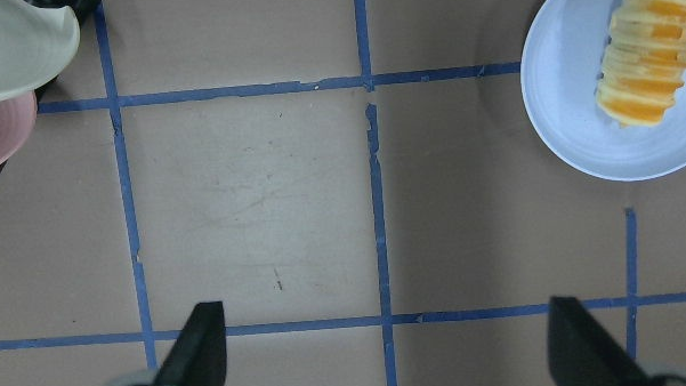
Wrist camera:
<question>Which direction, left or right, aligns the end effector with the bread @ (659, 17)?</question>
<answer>right</answer>
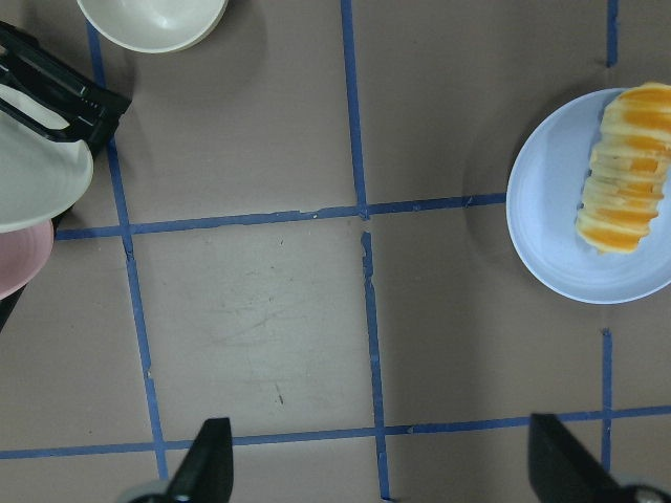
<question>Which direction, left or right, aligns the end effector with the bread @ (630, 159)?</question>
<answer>right</answer>
